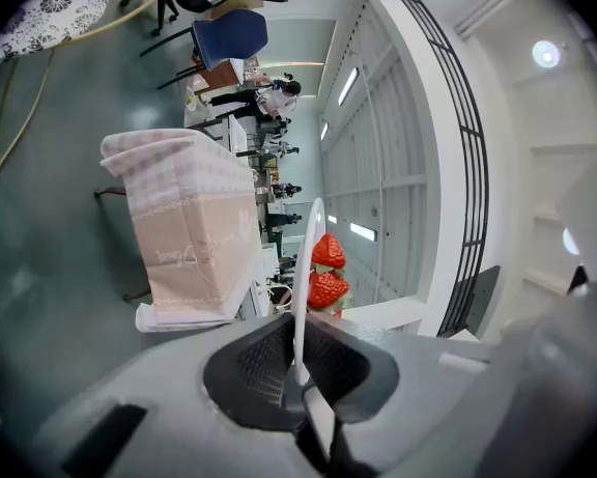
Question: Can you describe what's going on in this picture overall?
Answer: This is a sideways, wide-angle view from a gripper whose dark jaws are holding the edge of a thin white object, with red strawberries just beyond it. Behind that is a large indoor space with a grey-green floor, a table draped in a pink cloth, a blue chair, and a high white ceiling. Farther back, a person stands near a row of tables and equipment.

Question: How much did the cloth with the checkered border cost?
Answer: Can't tell from the photo.

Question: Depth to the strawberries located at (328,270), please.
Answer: 0.13 m

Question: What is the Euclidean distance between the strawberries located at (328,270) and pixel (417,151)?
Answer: 2.49 m

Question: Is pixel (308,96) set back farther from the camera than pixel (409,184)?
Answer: yes

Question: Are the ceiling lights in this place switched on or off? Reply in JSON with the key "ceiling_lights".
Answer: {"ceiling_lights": "on"}

